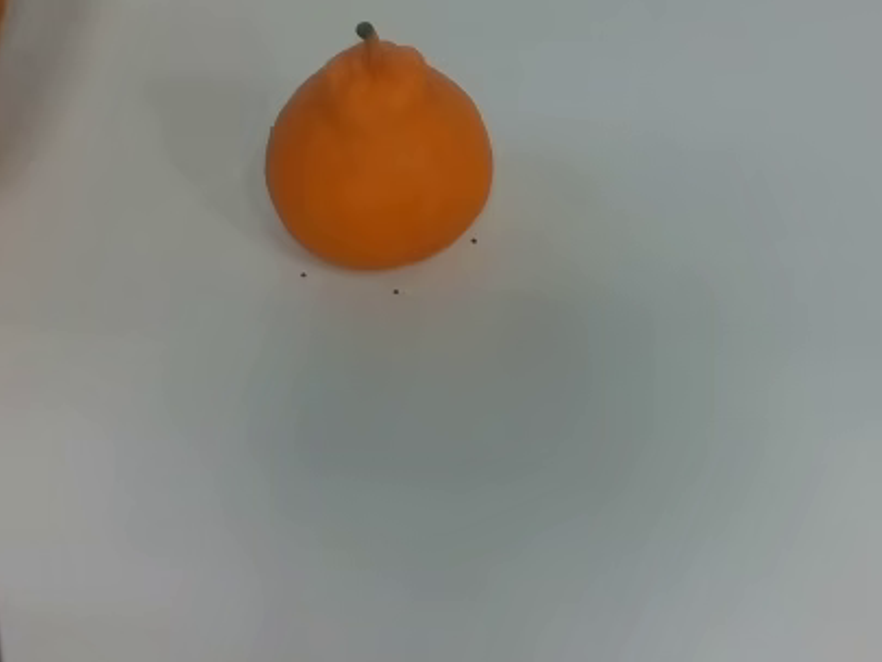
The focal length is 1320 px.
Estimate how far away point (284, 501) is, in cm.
43.4
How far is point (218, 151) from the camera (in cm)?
54.0
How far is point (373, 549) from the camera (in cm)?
42.3
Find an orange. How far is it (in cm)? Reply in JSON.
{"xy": [377, 151], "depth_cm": 46.5}
